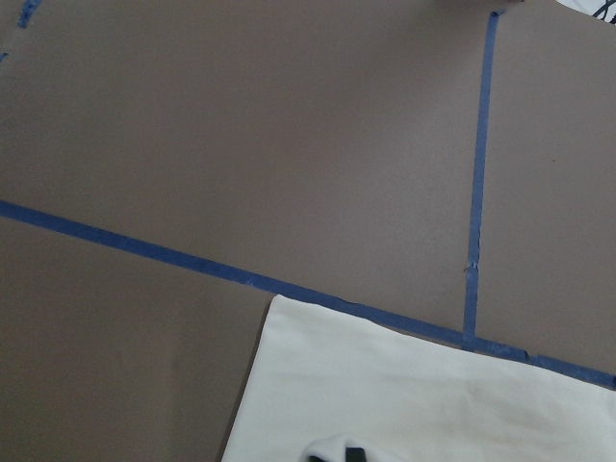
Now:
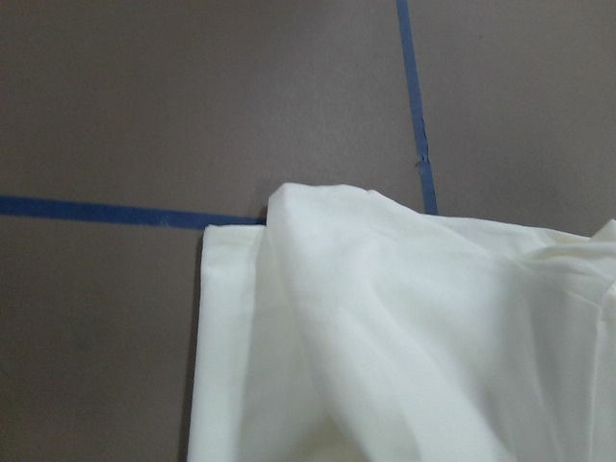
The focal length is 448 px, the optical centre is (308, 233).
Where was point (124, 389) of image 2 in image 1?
[196, 398]
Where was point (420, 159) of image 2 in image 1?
[469, 265]
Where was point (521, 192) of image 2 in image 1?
[564, 311]
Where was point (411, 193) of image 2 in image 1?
[455, 293]
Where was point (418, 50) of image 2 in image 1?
[488, 170]
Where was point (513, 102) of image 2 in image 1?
[574, 227]
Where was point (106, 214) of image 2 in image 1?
[212, 268]
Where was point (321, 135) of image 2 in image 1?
[386, 232]
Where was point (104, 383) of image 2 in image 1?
[184, 390]
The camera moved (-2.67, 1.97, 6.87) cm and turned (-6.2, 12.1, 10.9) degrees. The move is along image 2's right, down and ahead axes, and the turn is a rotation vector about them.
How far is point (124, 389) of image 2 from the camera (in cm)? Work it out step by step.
Match in image 1: (196, 398)
Lens distortion: small
Without the rotation = (196, 398) rotated by (6.2, -12.1, -10.9) degrees = (126, 382)
Parallax in y = 382 − 389 = -7 px, too small to triangulate
Estimated depth ≈ 20.4 cm
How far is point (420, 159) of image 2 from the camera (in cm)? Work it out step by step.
Match in image 1: (469, 265)
Lens distortion: small
Without the rotation = (469, 265) rotated by (6.2, -12.1, -10.9) degrees = (367, 195)
Parallax in x = 367 − 420 = -53 px
Pixels from centre = 367 − 308 = 59 px
Depth = (focal length × move right − pixels from centre × move ahead) ÷ parallax = (448 × (-2.67) − 59 × 6.87) ÷ (-53) = (-1196.16 − 405.33) ÷ (-53) = -1601.49 ÷ (-53) = 30.2 cm
